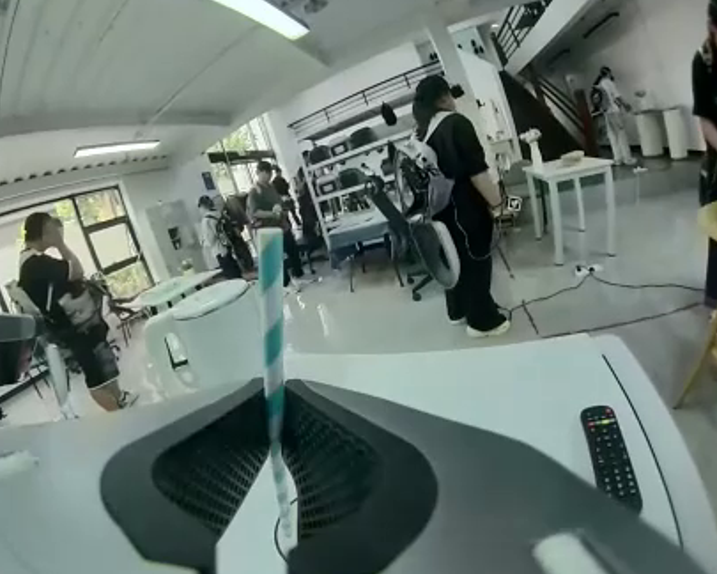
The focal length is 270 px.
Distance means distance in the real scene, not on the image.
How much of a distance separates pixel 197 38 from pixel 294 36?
0.909m

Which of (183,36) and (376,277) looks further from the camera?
(376,277)

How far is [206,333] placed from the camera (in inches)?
13.54

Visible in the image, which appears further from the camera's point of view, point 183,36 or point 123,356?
point 123,356

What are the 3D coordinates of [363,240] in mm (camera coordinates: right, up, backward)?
(57, 433, -2512)

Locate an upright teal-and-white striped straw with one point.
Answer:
[273,321]

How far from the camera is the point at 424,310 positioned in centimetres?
215.7

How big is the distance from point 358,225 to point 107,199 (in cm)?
452.3

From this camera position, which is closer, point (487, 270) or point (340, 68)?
point (487, 270)

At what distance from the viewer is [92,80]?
1.194 metres

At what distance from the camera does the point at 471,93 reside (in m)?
2.581

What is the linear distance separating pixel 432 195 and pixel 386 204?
0.884 meters

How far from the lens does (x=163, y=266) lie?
4.119 meters

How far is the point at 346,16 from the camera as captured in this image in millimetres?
2093

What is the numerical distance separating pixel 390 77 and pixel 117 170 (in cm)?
764.6

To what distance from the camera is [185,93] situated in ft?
7.455

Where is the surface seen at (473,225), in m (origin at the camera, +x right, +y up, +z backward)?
(0.638, 0.318, -1.468)

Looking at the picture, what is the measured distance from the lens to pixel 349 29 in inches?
92.98
